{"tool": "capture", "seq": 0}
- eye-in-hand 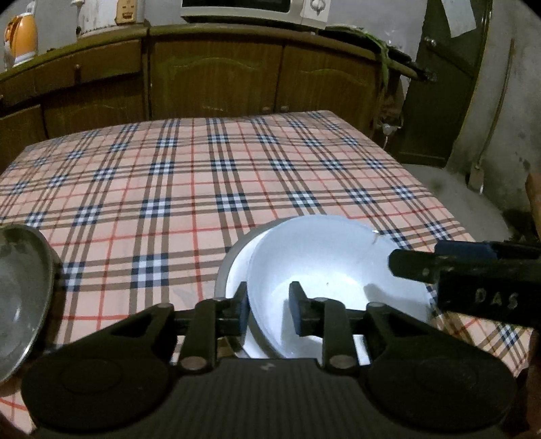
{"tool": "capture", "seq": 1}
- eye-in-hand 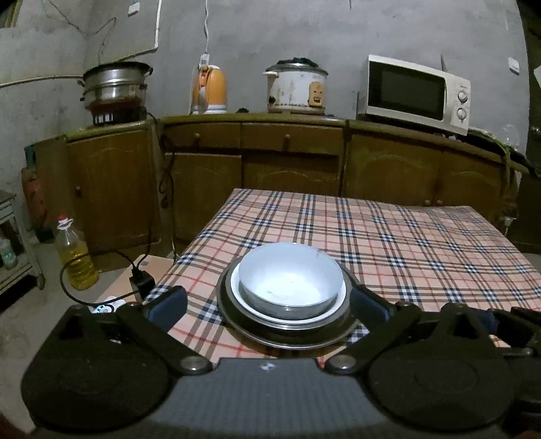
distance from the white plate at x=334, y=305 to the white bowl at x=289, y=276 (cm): 8.5
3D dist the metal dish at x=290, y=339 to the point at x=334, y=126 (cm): 77.1
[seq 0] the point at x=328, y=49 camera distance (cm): 61.3
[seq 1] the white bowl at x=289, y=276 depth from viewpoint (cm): 35.9
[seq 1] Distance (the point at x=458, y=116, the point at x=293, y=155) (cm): 72.5
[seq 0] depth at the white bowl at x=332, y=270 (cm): 19.8
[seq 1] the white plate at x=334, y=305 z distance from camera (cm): 29.8
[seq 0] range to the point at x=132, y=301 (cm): 20.4
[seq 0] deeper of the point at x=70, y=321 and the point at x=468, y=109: point at x=468, y=109
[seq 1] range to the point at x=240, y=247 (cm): 50.0
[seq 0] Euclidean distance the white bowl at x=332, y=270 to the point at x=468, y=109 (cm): 237.0
